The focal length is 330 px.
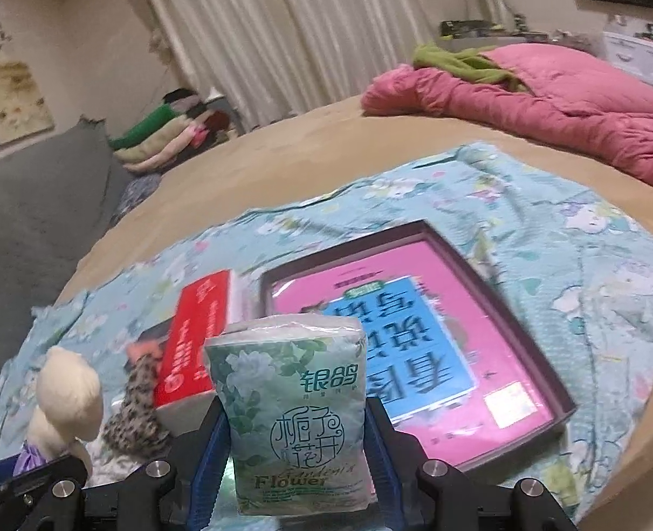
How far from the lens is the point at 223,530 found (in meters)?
0.19

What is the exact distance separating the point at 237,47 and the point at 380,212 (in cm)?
261.7

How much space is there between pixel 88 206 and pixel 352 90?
2391mm

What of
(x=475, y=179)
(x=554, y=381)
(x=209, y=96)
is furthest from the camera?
(x=209, y=96)

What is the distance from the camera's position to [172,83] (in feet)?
7.60

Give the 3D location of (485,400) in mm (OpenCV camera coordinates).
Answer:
(131, 103, 231)

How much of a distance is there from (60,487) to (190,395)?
179 mm

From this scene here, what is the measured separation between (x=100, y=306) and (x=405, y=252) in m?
0.64

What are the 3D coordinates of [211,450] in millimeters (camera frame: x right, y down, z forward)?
(-32, 52, 80)

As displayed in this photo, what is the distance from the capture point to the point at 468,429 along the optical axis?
21.5 centimetres

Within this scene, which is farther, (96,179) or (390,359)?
(96,179)

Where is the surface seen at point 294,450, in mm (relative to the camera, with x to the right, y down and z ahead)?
(-10, 62, 100)

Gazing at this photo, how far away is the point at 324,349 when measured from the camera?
0.333 feet

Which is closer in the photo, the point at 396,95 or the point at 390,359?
the point at 390,359

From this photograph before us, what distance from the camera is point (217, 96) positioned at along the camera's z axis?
2428 millimetres

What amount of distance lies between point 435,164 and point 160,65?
2697 mm

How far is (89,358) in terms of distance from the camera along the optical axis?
0.46 m

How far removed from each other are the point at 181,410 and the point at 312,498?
162 millimetres

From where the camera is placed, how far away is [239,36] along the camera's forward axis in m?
2.25

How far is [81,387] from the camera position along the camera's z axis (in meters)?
0.11

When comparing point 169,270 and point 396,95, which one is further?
point 396,95

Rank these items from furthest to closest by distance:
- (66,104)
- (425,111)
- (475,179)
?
(66,104) → (425,111) → (475,179)

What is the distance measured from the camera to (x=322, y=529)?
18.1cm
